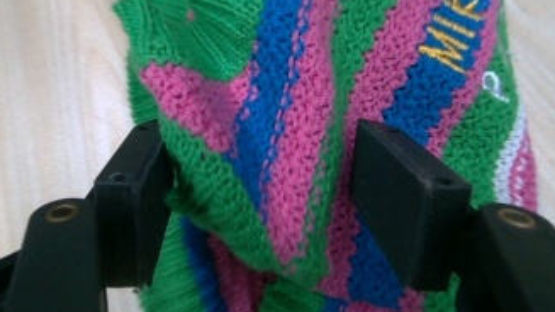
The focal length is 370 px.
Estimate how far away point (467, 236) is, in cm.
6.3
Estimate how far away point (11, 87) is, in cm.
16.5
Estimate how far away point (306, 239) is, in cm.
8.3
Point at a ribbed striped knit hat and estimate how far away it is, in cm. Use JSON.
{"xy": [326, 73], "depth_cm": 8.6}
